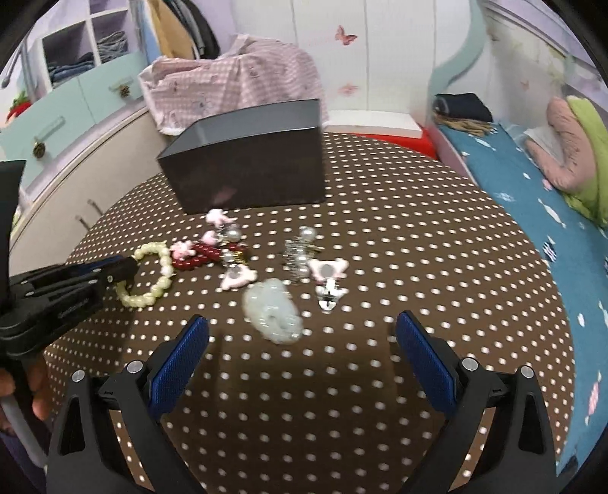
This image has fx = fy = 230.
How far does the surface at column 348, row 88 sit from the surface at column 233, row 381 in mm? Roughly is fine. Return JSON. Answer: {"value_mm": 1515}
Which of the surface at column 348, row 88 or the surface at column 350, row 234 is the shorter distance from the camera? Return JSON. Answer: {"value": "surface at column 350, row 234"}
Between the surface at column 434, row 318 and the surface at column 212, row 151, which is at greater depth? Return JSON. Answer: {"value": "surface at column 212, row 151"}
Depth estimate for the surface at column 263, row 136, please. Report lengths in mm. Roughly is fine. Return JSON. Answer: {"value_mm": 152}
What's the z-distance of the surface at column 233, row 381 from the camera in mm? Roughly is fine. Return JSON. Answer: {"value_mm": 114}
